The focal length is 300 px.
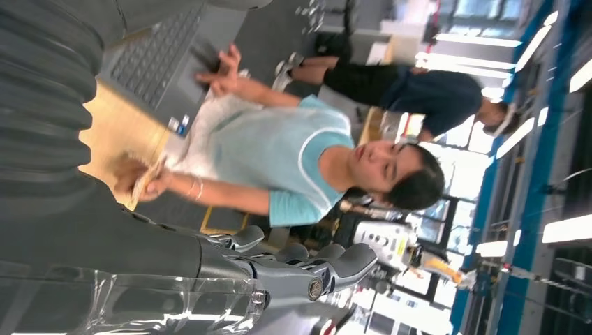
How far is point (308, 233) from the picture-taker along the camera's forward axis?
7.137 feet

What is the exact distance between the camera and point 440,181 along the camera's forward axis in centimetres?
73.0

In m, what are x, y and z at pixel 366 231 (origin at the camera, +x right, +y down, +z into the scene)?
(0.470, 0.400, 1.995)

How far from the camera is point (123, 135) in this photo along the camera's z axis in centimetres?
50.7

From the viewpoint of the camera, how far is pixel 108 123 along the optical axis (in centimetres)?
47.5

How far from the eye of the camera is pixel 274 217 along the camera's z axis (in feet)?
2.756

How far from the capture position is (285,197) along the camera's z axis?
849 millimetres

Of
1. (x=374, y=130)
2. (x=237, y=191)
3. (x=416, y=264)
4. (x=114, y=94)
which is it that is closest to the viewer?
(x=114, y=94)

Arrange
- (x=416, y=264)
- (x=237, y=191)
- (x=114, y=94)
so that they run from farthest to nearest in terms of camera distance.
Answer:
1. (x=416, y=264)
2. (x=237, y=191)
3. (x=114, y=94)

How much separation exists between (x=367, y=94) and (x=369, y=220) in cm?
87.5

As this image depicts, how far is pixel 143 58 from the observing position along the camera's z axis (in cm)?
48.5

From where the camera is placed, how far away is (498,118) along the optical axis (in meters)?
1.888

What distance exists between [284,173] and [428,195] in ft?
1.272

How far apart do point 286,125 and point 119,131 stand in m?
0.502

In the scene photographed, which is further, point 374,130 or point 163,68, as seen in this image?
point 374,130

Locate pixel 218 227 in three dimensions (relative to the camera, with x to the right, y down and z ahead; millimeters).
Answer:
(-561, 408, 2185)

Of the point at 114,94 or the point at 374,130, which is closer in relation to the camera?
the point at 114,94

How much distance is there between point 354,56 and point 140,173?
103.99 inches

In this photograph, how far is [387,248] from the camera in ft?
6.366

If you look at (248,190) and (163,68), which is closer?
(163,68)

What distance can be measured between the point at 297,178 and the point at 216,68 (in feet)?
1.212

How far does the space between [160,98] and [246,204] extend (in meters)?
0.370

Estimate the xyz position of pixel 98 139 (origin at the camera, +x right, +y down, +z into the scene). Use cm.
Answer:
(-30.8, -4.9, 46.6)
